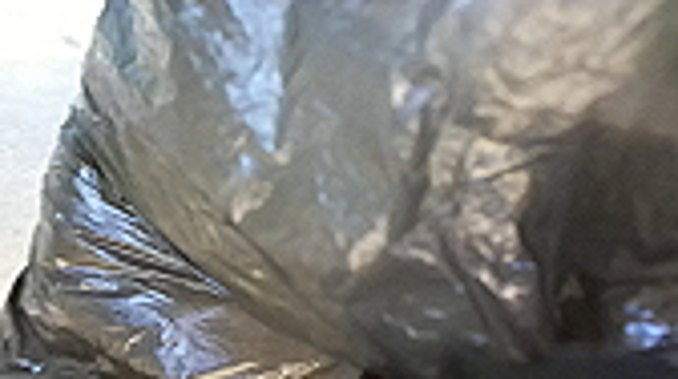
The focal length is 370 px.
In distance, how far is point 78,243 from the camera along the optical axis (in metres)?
0.15

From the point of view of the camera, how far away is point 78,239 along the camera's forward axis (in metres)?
0.15
